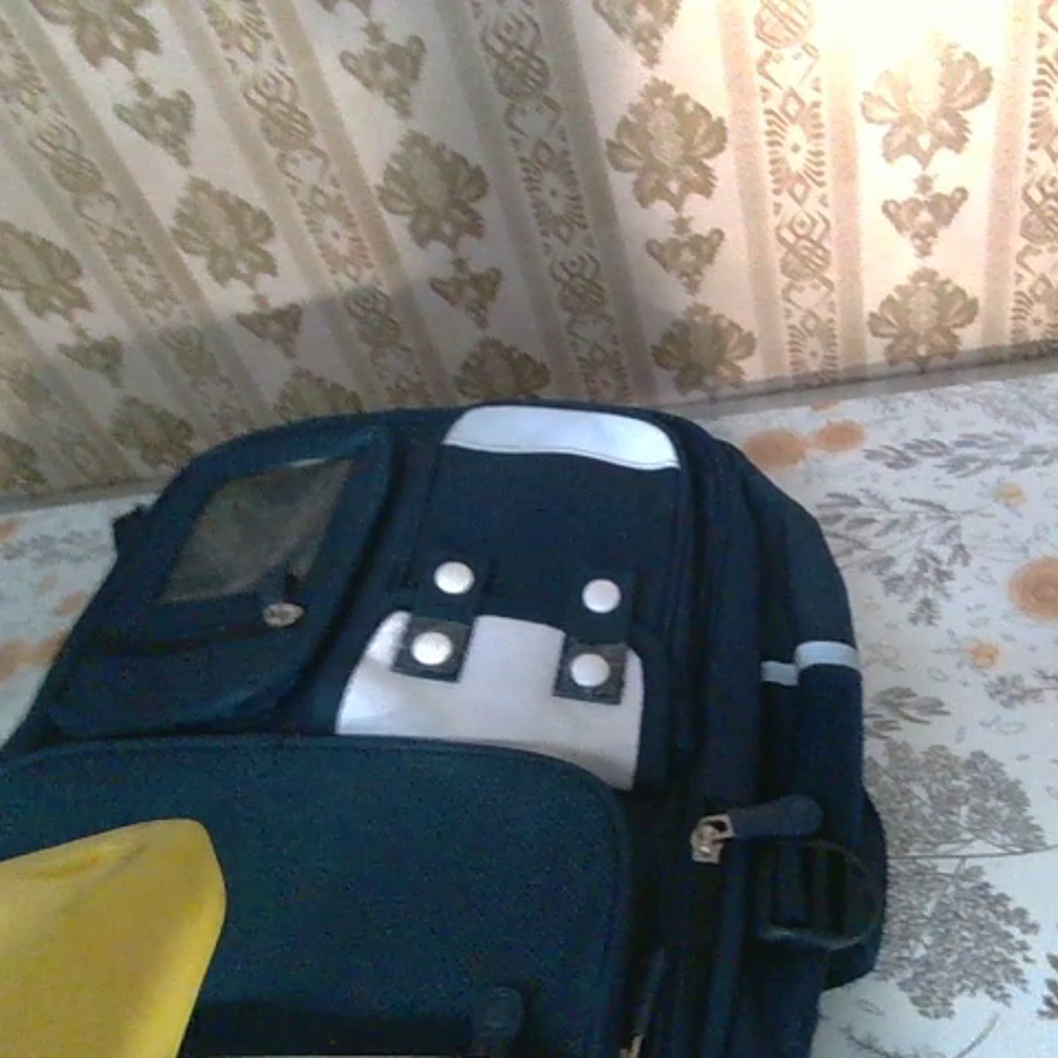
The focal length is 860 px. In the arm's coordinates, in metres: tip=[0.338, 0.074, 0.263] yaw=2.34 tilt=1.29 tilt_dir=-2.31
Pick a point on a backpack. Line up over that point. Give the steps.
Backpack: at (411, 728)
Where the gripper would land: below the picture
Gap right in the picture ≈ -0.113 m
Gap up in the picture ≈ 0.132 m
Picture right, in the arm's axes = (cos(yaw), sin(yaw)) = (cos(2.34), sin(2.34)) = (-0.696, 0.718)
Picture up, in the arm's axes = (-sin(yaw), cos(yaw)) = (-0.718, -0.696)
Move = gap right × picture right + gap up × picture up = -0.113 × (-0.696, 0.718) + 0.132 × (-0.718, -0.696) = (-0.016, -0.173) m
Target = tip + move = (0.338, 0.074) + (-0.016, -0.173) = (0.322, -0.099) m
Length of the move = √((-0.016)² + (-0.173)²) = 0.174 m
Already lined up (within 0.02 m)? 0.174 ≥ 0.02, so no
